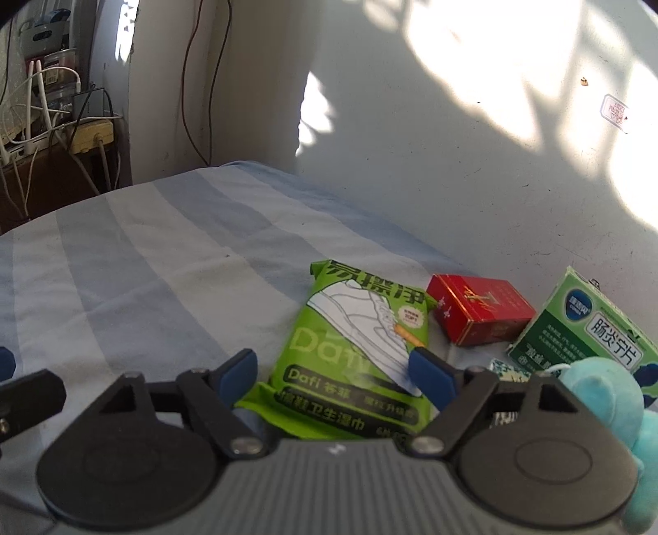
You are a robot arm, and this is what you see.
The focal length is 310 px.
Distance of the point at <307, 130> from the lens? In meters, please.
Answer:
I'd say 0.354 meters.
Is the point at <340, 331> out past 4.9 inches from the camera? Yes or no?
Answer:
yes
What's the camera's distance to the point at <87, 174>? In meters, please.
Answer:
Roughly 0.351 meters from the viewpoint.
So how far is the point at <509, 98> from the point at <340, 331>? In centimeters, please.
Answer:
24.9 centimeters
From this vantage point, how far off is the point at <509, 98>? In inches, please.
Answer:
That's 8.1 inches.
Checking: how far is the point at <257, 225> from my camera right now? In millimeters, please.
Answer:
The camera is 271 millimeters from the point at <257, 225>.
